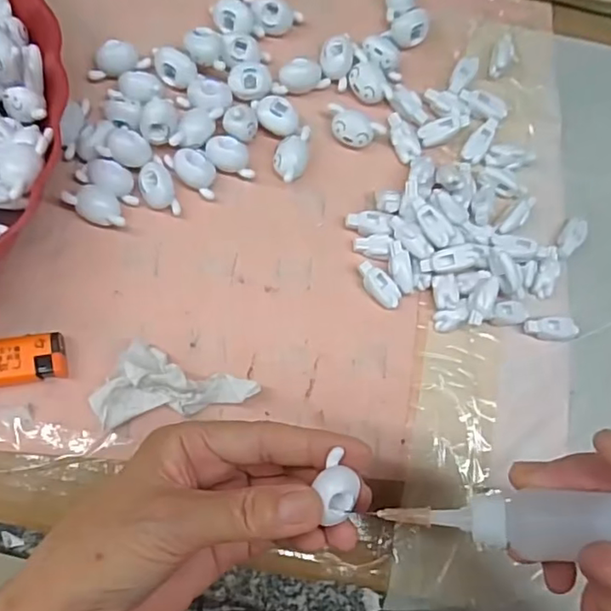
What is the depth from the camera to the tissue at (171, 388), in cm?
28.7
